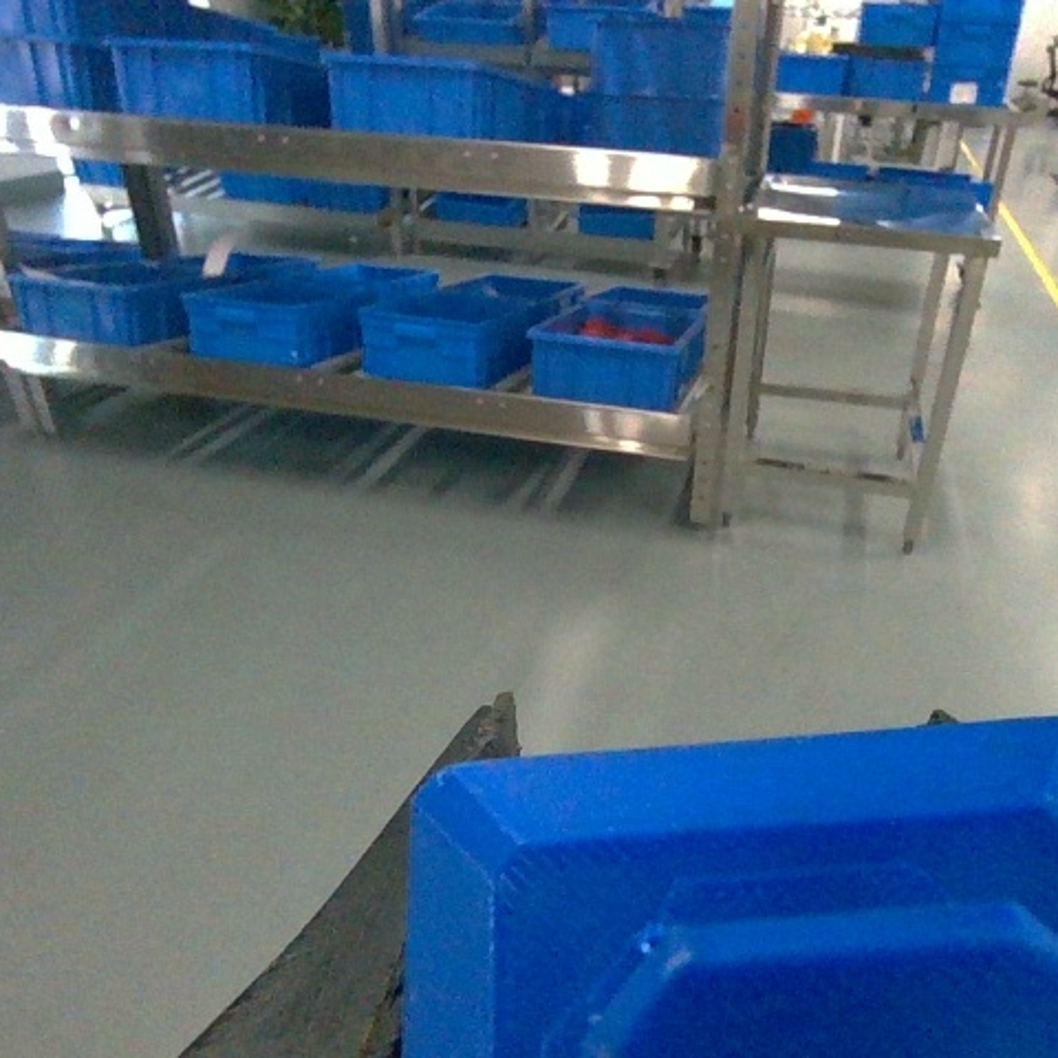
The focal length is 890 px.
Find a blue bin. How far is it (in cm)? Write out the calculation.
Position in the image: (585, 369)
Edges: (535, 344), (697, 362)
Size in the image = sqrt((697 - 535)^2 + (362 - 344)^2) = 163 px
Actual size: about 38.8 cm
Distance = focal length * actual size / size in the image = 890 * 38.8 / 163 = 211.9 cm
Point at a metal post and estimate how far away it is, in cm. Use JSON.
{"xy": [977, 265], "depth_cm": 186.9}
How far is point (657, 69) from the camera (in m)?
2.12
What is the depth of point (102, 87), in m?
2.00
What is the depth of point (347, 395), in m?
2.17
